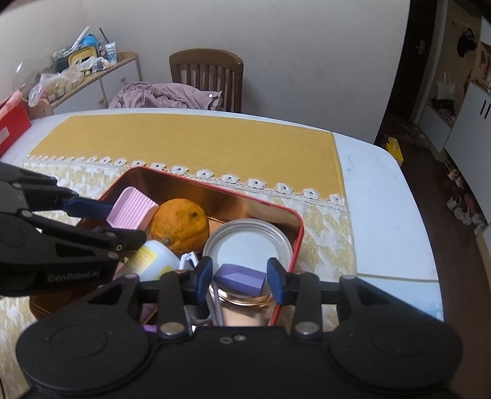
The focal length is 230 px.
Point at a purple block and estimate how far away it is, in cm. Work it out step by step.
Pixel: (246, 280)
Edge pixels: (235, 290), (242, 266)
Size in pixels = √((242 - 235)² + (290 - 266)²) = 25 px
Actual size ≈ 1.9 cm
Depth = focal length · actual size / size in pixels = 230 · 1.9 / 25 = 17.5 cm
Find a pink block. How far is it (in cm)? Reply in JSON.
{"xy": [133, 209], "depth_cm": 19.4}
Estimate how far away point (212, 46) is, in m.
0.864
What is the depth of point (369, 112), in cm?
94.2
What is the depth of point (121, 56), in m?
0.878
